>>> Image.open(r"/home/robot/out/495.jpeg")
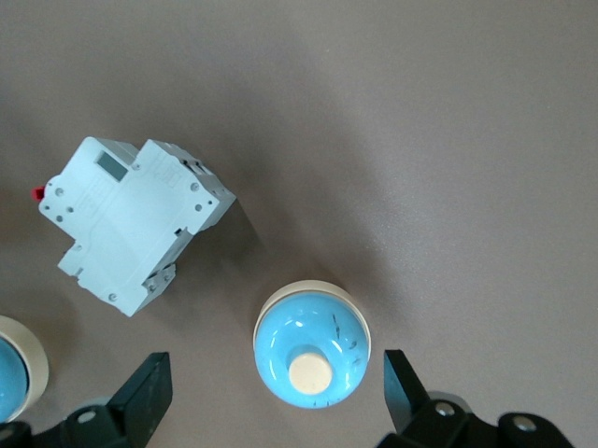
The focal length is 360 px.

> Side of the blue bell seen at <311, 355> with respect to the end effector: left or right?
right
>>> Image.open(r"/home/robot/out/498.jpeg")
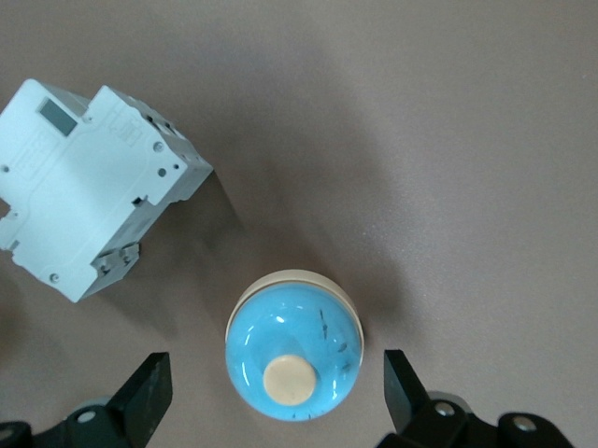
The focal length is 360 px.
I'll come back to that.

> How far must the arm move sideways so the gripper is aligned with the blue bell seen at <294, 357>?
right: 0.008 m
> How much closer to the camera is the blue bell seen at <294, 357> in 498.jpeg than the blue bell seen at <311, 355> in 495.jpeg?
0.029 m
